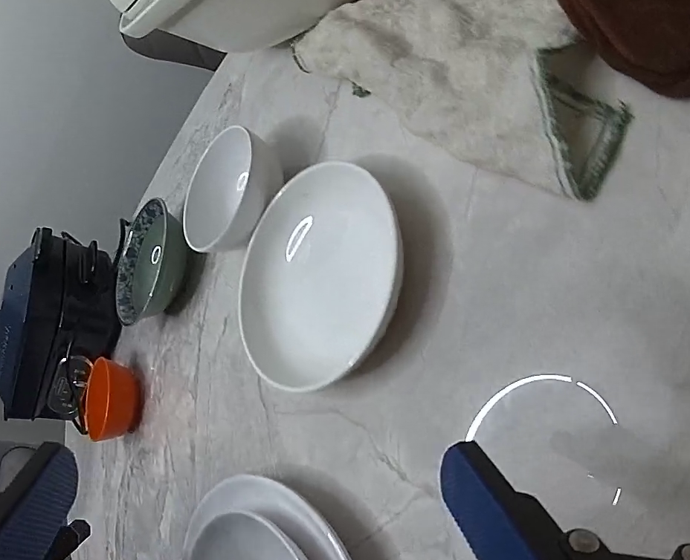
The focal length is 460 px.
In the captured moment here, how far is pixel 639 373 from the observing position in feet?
0.528

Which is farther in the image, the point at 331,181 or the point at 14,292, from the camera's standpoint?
the point at 14,292

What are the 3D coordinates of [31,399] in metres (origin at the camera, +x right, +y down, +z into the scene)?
(-0.507, 0.194, 0.597)

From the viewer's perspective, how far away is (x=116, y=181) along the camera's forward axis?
1039 millimetres

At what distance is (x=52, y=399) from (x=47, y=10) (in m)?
0.771

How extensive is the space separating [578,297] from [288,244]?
213 millimetres

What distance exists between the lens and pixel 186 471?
39.7 centimetres

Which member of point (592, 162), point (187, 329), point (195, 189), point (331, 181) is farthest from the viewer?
point (187, 329)

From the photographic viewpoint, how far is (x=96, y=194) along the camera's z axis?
104.3 centimetres

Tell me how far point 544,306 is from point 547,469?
0.243 feet

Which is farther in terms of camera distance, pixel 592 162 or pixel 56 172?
pixel 56 172

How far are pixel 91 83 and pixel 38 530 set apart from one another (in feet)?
3.361

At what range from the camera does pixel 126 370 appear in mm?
516

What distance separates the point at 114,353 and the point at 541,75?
0.659 meters

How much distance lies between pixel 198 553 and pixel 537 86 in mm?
385

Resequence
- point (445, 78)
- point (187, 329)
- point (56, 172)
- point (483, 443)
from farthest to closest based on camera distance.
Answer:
point (56, 172) > point (187, 329) > point (445, 78) > point (483, 443)

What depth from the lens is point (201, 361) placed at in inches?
16.45

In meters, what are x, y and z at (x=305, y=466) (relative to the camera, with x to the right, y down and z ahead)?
(-0.023, 0.124, 0.286)

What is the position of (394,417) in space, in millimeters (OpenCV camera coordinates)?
(29, 76, 248)

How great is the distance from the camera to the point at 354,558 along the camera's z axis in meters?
0.236

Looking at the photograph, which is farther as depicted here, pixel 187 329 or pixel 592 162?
pixel 187 329

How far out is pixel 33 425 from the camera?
1893 mm

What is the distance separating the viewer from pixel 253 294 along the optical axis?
33.6cm
